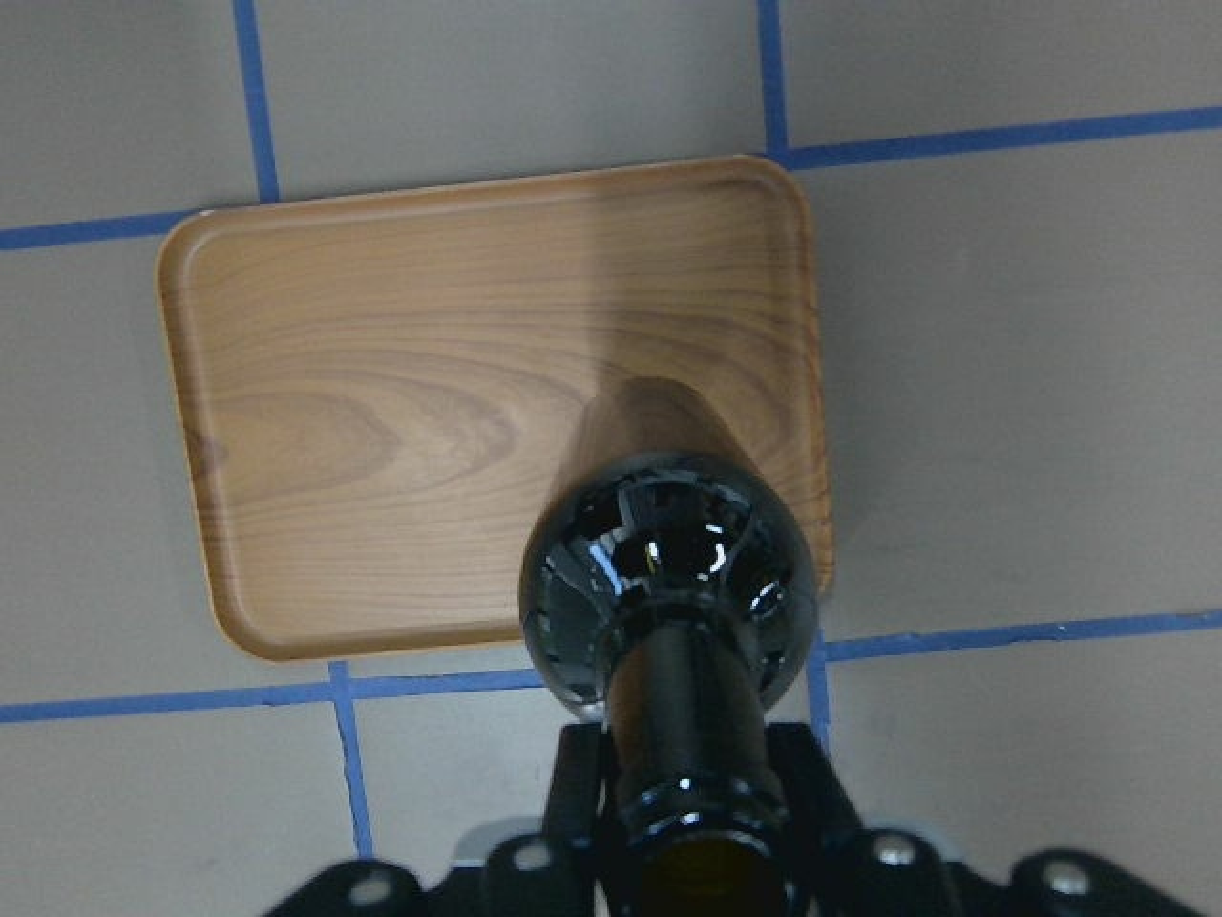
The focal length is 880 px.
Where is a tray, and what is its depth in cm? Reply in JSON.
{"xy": [392, 358], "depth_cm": 43.0}
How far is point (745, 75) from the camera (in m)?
0.409
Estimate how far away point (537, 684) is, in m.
0.455
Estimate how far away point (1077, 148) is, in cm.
41.1
